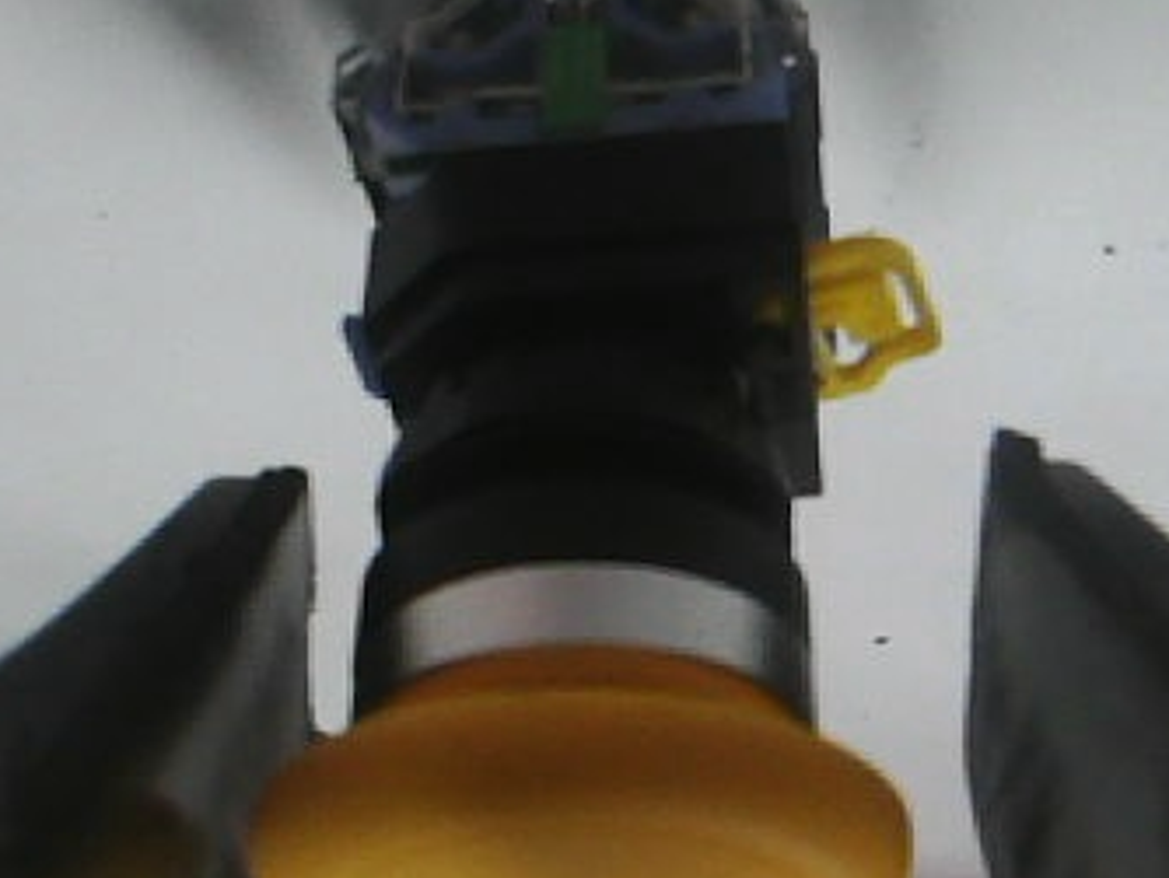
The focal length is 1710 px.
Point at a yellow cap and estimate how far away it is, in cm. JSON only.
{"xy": [575, 834], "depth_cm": 8.7}
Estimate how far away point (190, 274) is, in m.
0.168
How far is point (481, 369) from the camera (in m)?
0.111
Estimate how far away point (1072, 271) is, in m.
0.163
